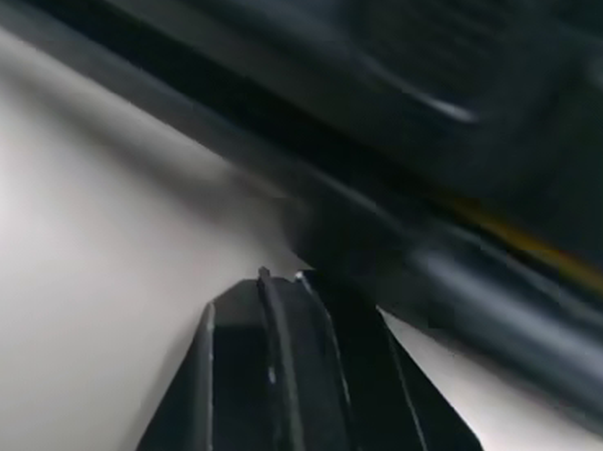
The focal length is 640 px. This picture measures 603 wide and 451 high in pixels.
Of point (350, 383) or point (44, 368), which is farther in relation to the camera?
point (44, 368)

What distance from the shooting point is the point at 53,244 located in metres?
0.09

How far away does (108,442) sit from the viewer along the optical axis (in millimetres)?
84

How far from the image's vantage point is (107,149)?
0.322 ft

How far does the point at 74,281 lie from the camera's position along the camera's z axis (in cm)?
9.1

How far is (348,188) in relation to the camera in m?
0.07

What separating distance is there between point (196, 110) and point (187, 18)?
0.040 feet

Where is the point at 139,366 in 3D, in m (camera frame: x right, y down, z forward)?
(-0.023, 0.020, 0.088)

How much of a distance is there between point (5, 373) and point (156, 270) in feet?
0.08

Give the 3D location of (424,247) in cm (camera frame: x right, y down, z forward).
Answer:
(1.3, 0.2, 7.1)

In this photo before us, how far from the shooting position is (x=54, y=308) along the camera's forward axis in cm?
8.9

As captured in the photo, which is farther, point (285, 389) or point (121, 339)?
point (121, 339)

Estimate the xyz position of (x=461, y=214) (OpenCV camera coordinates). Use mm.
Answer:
(16, -1, 69)

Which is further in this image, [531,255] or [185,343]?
[185,343]

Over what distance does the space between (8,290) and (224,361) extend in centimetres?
4.2

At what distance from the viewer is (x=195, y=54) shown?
6.9cm

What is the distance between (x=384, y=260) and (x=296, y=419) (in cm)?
2.2

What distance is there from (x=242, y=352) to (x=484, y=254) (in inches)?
1.09

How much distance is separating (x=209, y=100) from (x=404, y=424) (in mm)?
40

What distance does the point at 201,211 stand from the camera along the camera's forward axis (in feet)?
0.32

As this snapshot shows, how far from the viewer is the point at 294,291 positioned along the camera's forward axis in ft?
0.25
